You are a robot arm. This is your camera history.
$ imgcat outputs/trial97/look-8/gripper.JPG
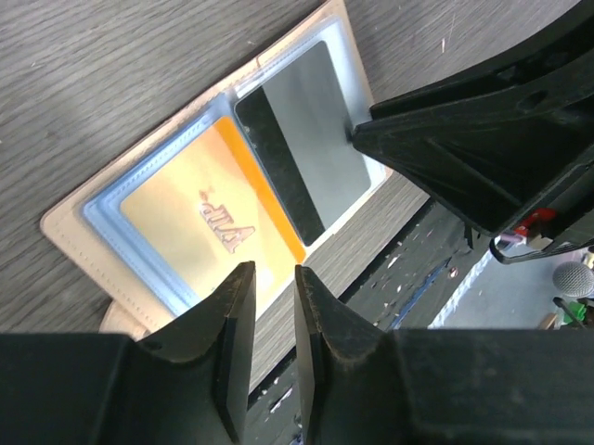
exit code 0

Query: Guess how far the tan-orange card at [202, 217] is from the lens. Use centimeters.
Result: 16.4 centimetres
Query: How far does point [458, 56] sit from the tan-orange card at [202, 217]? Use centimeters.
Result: 21.8 centimetres
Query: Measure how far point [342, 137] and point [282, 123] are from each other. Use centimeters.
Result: 4.4 centimetres
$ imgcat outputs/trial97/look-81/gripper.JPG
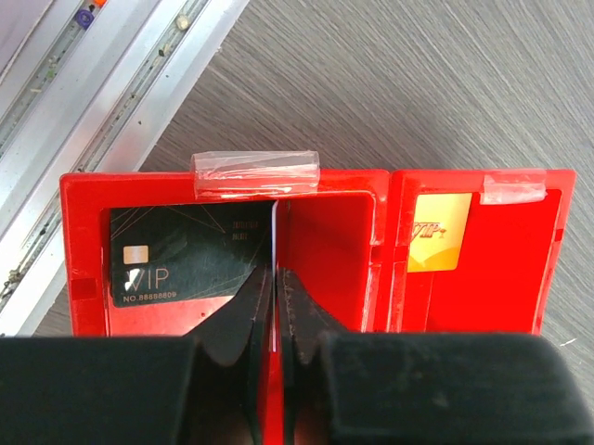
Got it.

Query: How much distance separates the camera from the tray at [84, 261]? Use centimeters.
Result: 12.4 centimetres
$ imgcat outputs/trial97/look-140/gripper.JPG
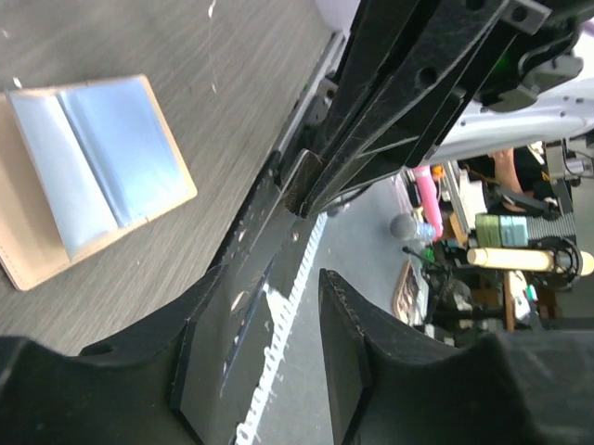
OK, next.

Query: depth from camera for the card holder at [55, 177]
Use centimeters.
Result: 22.5 centimetres
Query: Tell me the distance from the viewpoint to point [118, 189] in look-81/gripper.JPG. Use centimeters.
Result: 12.4 centimetres
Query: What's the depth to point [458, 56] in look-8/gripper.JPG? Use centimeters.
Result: 27.7 centimetres
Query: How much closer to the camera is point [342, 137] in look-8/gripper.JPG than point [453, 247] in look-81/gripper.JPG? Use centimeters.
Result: 5.1 centimetres
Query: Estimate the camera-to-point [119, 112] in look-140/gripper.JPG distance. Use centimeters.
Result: 28.0 centimetres
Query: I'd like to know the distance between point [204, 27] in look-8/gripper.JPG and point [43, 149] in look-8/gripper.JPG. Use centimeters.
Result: 7.3 centimetres
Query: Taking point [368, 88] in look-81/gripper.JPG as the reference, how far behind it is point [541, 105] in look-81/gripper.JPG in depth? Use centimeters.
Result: 6.8 centimetres
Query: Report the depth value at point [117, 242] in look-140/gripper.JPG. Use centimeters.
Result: 27.2 centimetres
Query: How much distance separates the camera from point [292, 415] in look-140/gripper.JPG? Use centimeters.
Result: 41.6 centimetres
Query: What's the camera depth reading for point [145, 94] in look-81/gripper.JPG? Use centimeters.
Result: 20.3 centimetres
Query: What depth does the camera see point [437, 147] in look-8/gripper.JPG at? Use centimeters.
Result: 18.1 centimetres
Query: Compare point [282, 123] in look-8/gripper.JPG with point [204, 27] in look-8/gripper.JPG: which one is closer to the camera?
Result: point [204, 27] in look-8/gripper.JPG
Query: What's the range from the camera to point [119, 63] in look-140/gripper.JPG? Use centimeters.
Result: 29.5 centimetres
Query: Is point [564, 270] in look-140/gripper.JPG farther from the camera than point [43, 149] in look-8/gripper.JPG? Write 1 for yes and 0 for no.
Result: 1
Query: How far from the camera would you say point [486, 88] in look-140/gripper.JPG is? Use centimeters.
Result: 29.2 centimetres
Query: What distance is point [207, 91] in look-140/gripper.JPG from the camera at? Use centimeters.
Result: 37.9 centimetres
